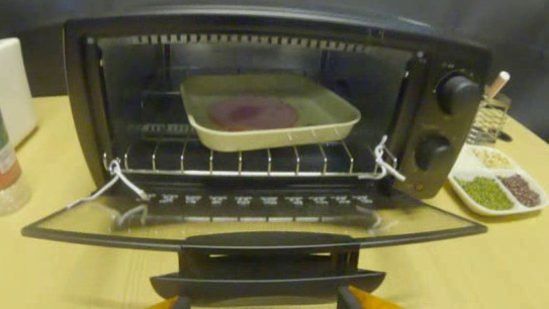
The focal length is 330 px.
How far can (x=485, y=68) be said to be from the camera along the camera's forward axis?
24.4cm

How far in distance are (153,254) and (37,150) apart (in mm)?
293

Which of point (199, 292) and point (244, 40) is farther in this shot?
point (244, 40)

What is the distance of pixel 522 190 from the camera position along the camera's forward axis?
34.7cm

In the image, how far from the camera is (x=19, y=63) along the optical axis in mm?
362

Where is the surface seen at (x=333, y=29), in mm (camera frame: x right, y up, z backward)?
(44, 103, -218)

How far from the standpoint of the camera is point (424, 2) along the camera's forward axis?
0.542m

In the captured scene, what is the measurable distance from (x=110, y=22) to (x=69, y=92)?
3.21 inches

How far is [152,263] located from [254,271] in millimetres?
146

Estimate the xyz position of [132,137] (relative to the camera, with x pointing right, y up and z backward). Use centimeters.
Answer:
(-14.1, 1.9, -30.1)

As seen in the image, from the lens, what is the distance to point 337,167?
32.1cm

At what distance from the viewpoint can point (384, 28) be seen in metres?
0.222

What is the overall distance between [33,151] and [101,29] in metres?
0.306

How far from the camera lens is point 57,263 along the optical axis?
230 mm

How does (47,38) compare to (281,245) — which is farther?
(47,38)

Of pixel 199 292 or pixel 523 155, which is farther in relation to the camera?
pixel 523 155

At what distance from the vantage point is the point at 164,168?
29.8 cm

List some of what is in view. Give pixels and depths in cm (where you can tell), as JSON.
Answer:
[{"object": "electric oven", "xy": [273, 109]}, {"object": "handle", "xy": [268, 272], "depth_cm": 14.7}]
